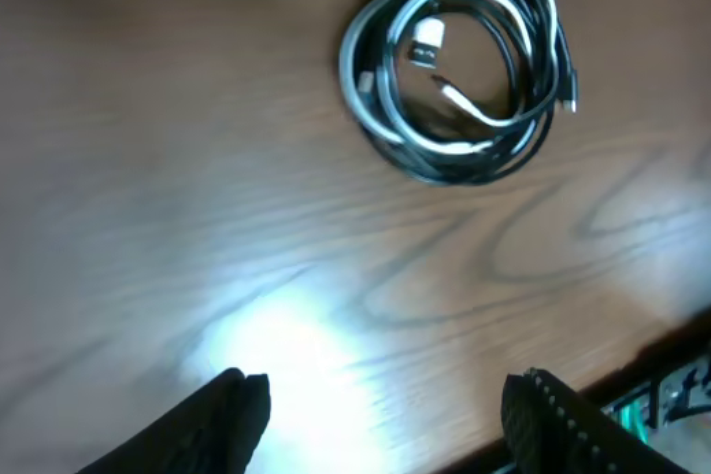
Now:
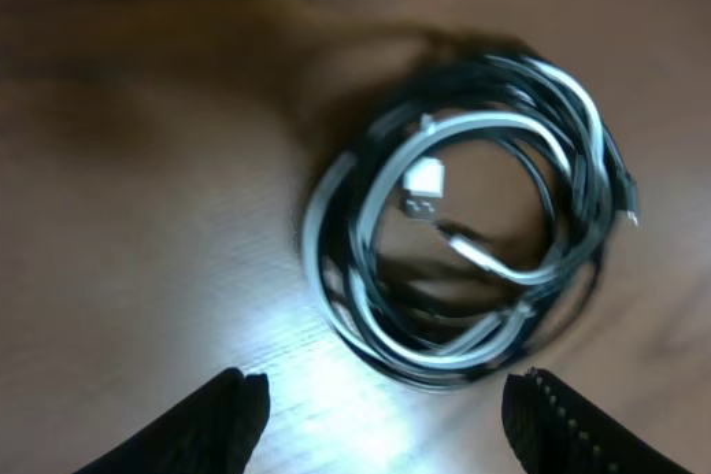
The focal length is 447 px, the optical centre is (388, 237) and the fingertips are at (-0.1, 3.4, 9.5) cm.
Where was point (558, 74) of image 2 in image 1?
out of view
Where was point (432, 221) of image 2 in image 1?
[432, 72]
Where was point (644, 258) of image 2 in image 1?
[577, 147]
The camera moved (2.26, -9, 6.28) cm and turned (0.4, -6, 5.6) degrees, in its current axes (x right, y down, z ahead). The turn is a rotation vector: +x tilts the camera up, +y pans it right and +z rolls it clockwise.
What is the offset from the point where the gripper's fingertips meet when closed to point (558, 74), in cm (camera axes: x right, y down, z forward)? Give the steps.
In image 1: out of view, so can't triangulate
Depth: about 18.5 cm
Right of the camera = (x - centre x) * depth / focal length = (558 - 388) * 18.5 / 447 = 7.0 cm
Down from the camera = (y - centre y) * depth / focal length = (74 - 237) * 18.5 / 447 = -6.7 cm
Offset = (right, down, depth) - fingertips = (7.0, -6.7, 18.5) - (-0.1, 3.4, 9.5) = (7.1, -10.1, 9.0) cm
Between the fingers? no
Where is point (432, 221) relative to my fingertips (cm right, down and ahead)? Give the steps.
In image 1: (432, 72)
Lens distortion: small
Without the rotation = (432, 72) rotated by (-0.4, 6, -5.6) degrees = (463, 67)
Disparity in y = 67 - 221 = -154 px
Pixels from centre = 67 - 237 = -170 px
Depth = (focal length * move down - pixels from centre * move ahead) / disparity = (447 * (-9) - (-170) * 6.28) / (-154) = (-4023 - (-1067.6)) / (-154) = -2955.4 / (-154) = 19.2 cm
Right of the camera = (x - centre x) * depth / focal length = (432 - 388) * 19.2 / 447 = 1.9 cm
Down from the camera = (y - centre y) * depth / focal length = (221 - 237) * 19.2 / 447 = -0.7 cm
Offset = (right, down, depth) - fingertips = (1.9, -0.7, 19.2) - (-0.1, 3.4, 9.5) = (2.0, -4.1, 9.7) cm
Between the fingers? no
